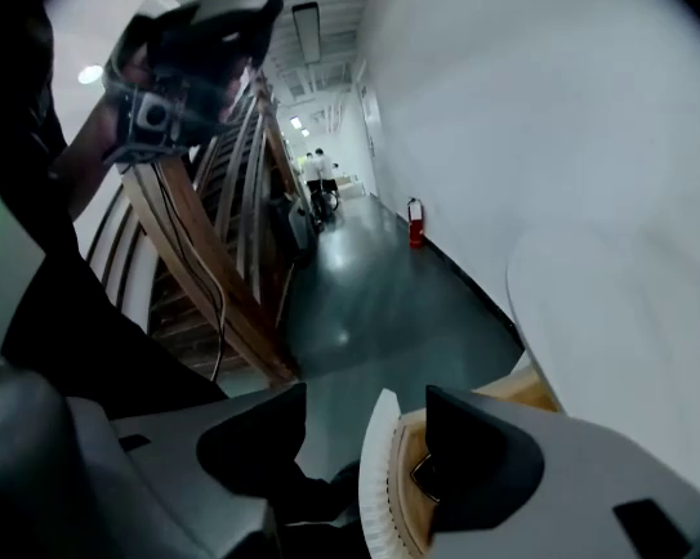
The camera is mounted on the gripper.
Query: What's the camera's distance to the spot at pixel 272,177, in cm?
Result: Roughly 205.6 cm from the viewpoint.
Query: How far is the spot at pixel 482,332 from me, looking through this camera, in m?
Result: That's 0.909 m.
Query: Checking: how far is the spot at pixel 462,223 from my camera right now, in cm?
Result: Approximately 110.5 cm.
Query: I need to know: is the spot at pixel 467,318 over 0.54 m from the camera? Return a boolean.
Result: True
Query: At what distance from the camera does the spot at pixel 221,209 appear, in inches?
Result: Roughly 32.7 in from the viewpoint.
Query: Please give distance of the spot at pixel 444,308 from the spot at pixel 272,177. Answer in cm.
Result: They're about 220.6 cm apart.
